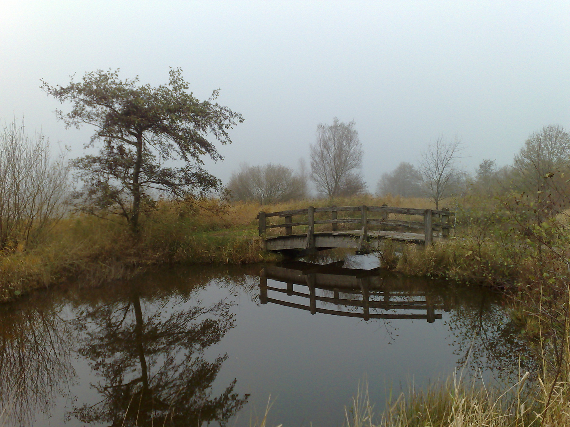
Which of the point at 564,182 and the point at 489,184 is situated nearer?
the point at 564,182

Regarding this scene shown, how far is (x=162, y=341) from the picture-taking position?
5.93 meters

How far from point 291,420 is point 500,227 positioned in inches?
228

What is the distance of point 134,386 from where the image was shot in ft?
14.8

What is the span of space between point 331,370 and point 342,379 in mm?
276

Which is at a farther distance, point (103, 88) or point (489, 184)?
point (489, 184)

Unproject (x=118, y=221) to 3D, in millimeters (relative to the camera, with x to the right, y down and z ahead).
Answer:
(-5627, 261, 11367)

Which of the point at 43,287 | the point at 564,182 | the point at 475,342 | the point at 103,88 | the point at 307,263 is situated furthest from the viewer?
the point at 307,263

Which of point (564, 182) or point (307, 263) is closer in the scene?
point (564, 182)

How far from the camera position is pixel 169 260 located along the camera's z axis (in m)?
11.4

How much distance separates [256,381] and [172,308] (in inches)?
147

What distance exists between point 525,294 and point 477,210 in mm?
2074

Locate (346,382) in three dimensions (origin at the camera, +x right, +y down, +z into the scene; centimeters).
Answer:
(83, 228, 454)

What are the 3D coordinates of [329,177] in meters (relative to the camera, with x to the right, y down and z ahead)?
(3.86, -3.08, 28.88)

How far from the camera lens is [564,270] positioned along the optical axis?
4145mm

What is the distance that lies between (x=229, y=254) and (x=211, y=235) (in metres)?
1.56

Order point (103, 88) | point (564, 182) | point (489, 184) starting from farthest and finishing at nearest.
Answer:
point (489, 184), point (103, 88), point (564, 182)

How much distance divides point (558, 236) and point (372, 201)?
60.2 feet

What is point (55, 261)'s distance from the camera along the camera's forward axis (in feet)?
30.7

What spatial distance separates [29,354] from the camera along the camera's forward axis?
17.9ft

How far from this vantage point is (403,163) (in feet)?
158

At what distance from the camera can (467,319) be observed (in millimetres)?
6430

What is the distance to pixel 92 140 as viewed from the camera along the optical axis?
1080cm
